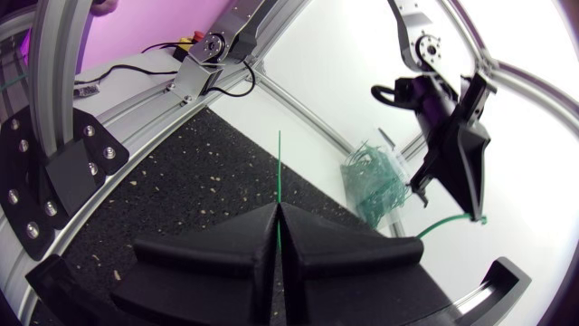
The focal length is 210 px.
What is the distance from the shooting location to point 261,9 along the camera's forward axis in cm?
26.0

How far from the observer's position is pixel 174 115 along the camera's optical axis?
0.27 meters

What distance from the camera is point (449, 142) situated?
0.460 ft

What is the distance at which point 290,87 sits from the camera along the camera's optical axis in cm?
72.2

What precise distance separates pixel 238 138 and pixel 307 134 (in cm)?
33.4

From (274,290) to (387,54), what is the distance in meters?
0.77

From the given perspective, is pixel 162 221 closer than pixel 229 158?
Yes

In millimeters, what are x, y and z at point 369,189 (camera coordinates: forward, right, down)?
(467, 217, 90)

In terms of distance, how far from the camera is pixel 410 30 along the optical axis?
19.6cm

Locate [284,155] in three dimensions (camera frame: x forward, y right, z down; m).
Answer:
(0.478, 0.008, 0.006)

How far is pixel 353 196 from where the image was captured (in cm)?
51.1

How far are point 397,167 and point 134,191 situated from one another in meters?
0.47

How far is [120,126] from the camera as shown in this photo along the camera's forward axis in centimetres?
19.2

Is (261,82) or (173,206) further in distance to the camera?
(261,82)

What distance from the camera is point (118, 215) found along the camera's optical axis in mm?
152

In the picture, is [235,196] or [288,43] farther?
[288,43]

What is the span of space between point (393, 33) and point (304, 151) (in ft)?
1.78
